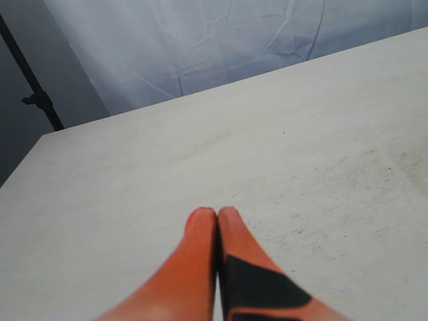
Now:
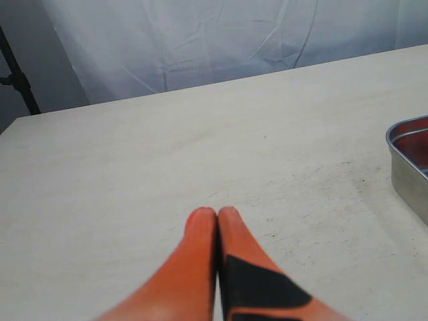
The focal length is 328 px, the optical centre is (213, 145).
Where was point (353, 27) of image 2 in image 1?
[366, 11]
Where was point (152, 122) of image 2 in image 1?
[170, 127]
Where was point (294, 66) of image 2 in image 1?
[308, 57]
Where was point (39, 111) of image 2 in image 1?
[63, 126]
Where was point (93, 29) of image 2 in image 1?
[106, 42]
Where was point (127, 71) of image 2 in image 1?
[142, 80]
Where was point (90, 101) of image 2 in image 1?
[110, 113]
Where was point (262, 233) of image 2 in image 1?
[288, 230]
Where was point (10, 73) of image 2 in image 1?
[32, 92]
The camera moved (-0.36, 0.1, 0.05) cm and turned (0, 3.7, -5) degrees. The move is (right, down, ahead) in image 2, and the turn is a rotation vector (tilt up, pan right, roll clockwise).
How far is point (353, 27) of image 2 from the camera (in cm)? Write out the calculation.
Same point in image 1: (366, 11)
Lens distortion: small
Corrected for the turn = (366, 11) rotated by (0, -3.7, 5) degrees = (352, 27)
Shift in x = 352 − 353 = -1 px, too small to triangulate
Estimated depth ≈ 70.7 cm
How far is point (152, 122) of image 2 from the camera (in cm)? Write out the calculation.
Same point in image 1: (170, 127)
Lens distortion: small
Corrected for the turn = (170, 127) rotated by (0, -3.7, 5) degrees = (150, 122)
Shift in x = 150 − 152 = -2 px, too small to triangulate
Estimated depth ≈ 59.0 cm
